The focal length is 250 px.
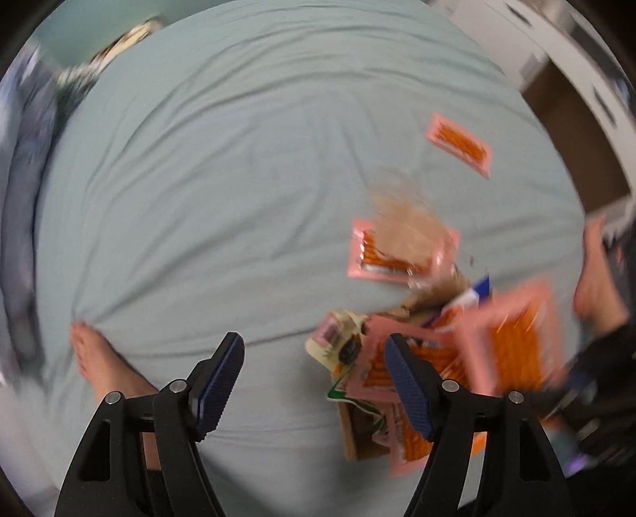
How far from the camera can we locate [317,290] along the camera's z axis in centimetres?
26.1

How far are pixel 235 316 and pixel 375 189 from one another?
218mm

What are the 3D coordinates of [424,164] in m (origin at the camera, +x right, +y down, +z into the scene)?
(0.145, -0.143, 0.286)

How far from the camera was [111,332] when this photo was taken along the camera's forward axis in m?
0.245

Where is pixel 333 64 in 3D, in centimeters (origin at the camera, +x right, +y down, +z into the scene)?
(2.9, -35.3, 31.0)

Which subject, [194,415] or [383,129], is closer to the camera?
[194,415]

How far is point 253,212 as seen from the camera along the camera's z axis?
0.271 meters

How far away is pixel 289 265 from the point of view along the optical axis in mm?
264

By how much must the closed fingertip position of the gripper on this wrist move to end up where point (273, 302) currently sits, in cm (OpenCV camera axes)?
(-4.5, -0.2, 12.7)

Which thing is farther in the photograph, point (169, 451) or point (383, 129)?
point (383, 129)

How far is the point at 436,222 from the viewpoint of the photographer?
0.273 m

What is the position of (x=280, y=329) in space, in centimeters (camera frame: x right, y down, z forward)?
(-3.8, 6.1, 25.4)

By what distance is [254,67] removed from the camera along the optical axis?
0.305 m

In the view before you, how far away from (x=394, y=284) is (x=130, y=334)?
0.334 metres

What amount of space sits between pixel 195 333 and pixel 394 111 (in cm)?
40.2

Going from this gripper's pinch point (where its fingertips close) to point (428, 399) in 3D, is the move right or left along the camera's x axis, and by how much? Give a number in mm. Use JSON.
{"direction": "right", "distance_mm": 37}

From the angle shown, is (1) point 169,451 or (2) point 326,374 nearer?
(1) point 169,451

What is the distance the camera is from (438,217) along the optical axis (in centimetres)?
27.4

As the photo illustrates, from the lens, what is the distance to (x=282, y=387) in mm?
245

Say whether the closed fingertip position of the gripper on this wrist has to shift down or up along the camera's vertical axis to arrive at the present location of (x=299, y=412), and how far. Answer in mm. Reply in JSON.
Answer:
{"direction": "down", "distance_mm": 120}

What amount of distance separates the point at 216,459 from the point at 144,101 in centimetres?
60.3

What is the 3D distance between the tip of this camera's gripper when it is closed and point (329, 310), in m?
0.128

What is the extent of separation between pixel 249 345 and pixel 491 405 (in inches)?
9.22

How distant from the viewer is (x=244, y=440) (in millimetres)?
233

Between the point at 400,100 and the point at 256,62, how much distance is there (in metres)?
0.255
